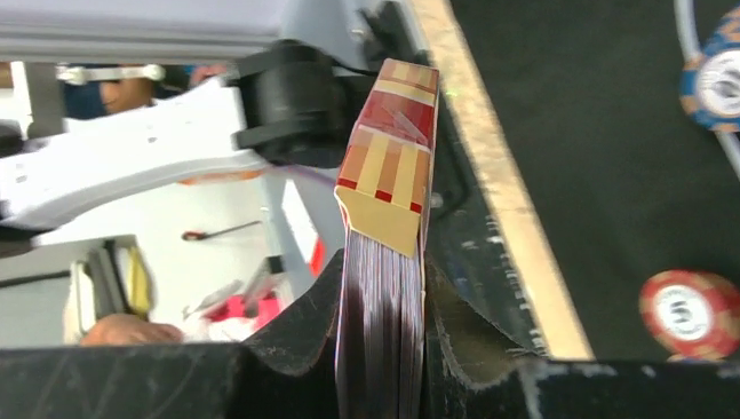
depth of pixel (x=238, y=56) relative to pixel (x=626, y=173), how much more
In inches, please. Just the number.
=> 17.2
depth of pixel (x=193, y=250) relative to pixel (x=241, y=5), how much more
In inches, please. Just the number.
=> 68.4
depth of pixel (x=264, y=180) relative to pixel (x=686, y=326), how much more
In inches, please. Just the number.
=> 25.1
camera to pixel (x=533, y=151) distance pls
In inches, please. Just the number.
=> 12.8
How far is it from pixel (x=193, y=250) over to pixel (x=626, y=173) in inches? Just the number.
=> 93.1
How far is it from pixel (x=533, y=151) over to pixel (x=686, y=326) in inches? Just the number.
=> 5.6
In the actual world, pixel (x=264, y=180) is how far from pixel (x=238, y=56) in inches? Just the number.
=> 9.1
